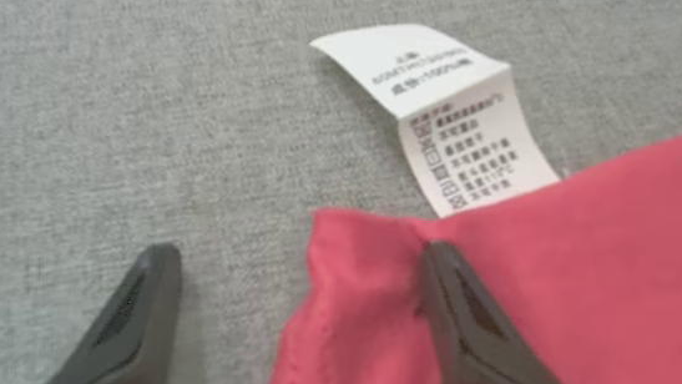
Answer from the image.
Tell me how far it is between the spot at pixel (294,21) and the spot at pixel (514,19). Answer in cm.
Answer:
5.1 cm
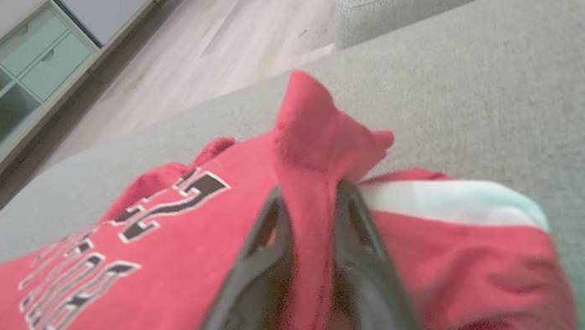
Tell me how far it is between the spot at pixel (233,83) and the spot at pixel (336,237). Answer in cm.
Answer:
132.8 cm
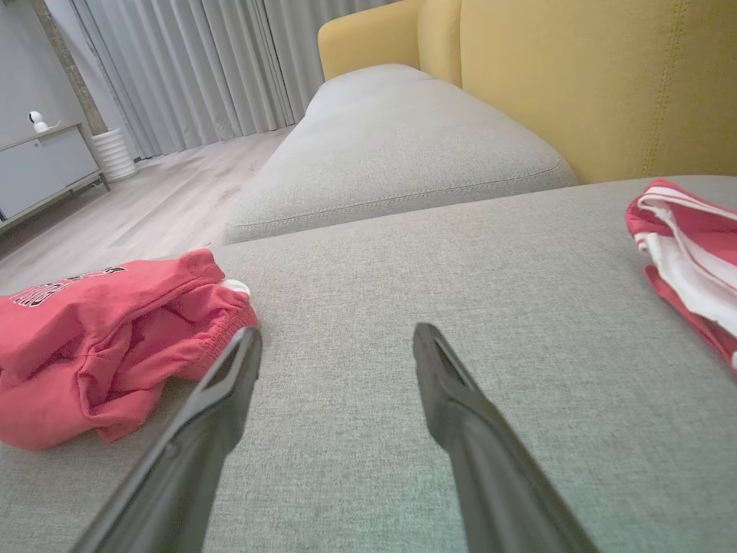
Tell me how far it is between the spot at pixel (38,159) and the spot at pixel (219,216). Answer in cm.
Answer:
140.3 cm
